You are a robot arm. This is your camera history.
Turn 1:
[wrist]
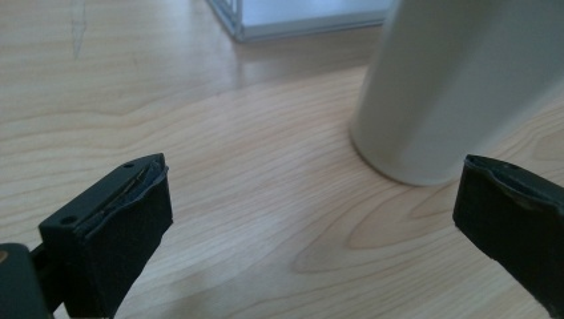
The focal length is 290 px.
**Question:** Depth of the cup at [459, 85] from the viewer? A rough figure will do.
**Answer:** 11 centimeters

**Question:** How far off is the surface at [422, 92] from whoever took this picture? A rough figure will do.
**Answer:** 12 centimeters

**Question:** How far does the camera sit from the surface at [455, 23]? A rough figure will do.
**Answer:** 10 centimeters

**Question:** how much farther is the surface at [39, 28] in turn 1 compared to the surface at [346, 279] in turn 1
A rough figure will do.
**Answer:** 8 centimeters

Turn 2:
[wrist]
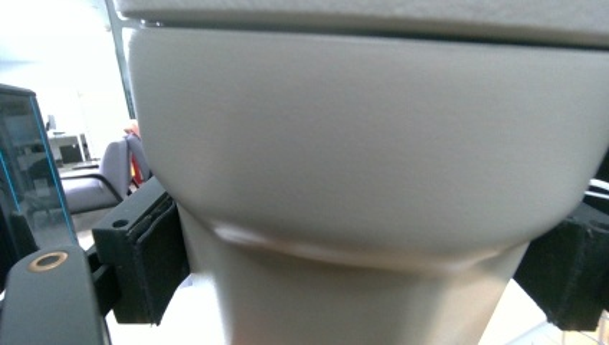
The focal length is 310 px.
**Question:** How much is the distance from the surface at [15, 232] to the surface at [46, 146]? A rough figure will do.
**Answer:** 58 centimeters

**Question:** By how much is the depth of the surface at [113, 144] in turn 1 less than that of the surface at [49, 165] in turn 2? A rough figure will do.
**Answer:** 132 centimeters

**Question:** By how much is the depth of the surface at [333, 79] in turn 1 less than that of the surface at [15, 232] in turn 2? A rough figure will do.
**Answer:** 85 centimeters

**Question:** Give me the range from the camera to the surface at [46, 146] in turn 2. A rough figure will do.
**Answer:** 148 centimeters

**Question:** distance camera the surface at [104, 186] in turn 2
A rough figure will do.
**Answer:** 304 centimeters

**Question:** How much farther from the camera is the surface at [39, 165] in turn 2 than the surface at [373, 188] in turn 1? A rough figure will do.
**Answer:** 122 centimeters

